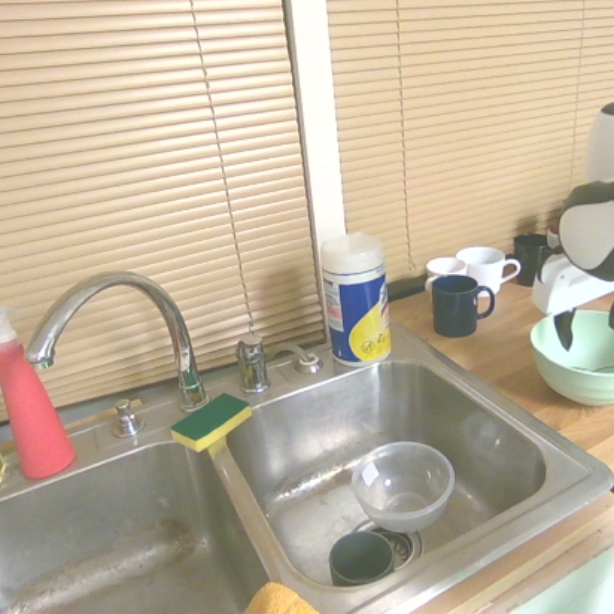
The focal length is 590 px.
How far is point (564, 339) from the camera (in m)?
0.812
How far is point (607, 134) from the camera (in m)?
0.624
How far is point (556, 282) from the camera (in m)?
0.712
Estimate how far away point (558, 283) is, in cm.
71.4
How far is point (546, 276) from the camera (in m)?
0.719
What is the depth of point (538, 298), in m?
0.743
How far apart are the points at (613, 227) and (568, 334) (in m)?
0.284
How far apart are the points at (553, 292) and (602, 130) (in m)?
0.198
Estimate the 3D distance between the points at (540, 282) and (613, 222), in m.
0.198
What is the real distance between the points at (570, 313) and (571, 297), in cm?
3.9
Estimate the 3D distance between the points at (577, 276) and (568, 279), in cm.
1.6
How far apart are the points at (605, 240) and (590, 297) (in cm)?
22.0
